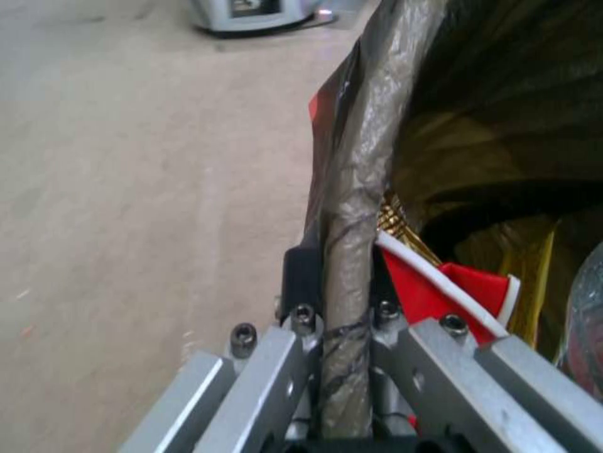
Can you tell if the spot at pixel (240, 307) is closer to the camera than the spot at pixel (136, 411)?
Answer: nope
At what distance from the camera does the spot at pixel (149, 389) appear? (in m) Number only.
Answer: 0.393
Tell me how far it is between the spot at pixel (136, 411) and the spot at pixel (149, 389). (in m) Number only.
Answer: 0.023
